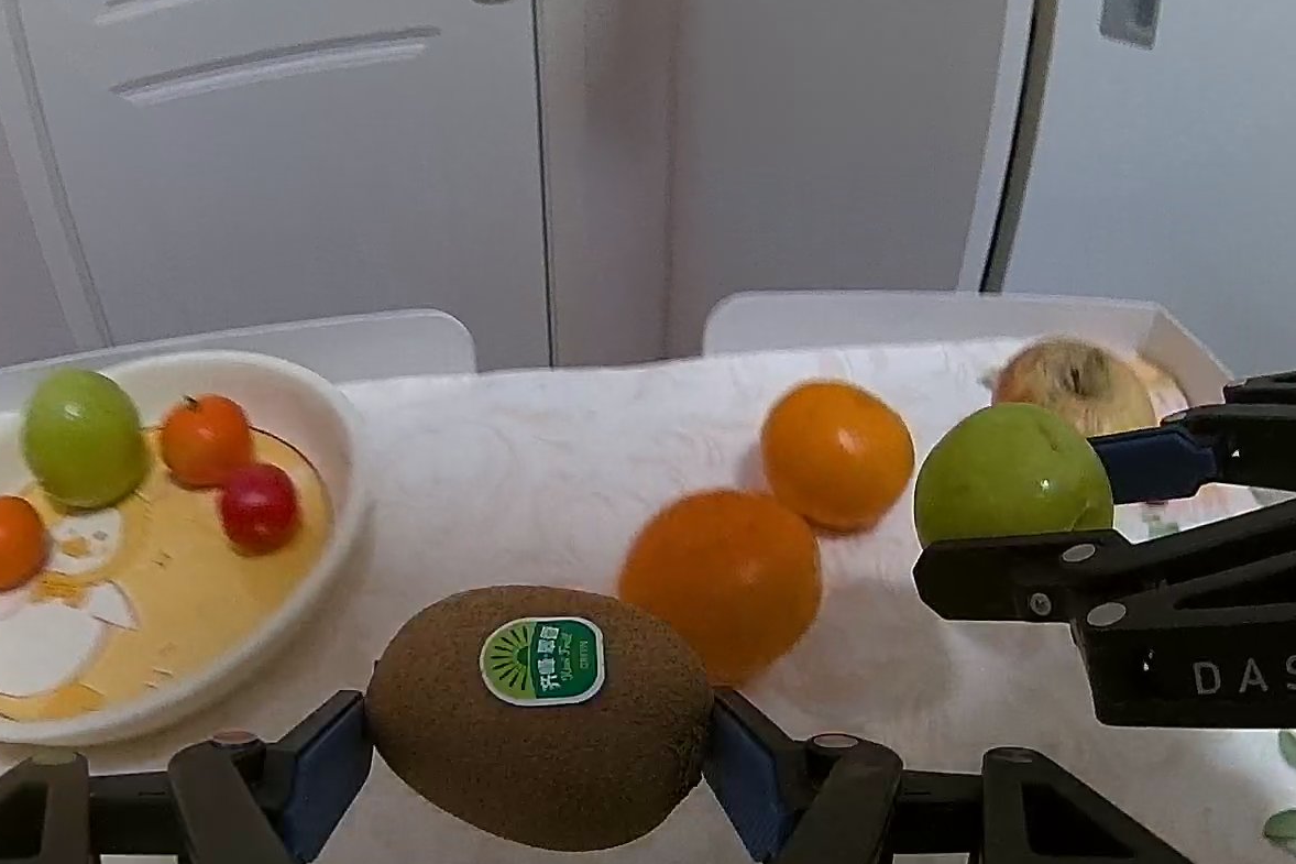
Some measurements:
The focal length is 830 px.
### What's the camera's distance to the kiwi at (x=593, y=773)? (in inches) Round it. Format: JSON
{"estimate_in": 5}

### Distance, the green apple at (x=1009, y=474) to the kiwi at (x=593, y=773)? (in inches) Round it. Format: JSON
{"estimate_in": 5}

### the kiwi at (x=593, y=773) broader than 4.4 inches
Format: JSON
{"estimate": false}

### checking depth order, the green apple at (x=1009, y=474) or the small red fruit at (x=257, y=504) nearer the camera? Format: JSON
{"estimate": "green apple"}

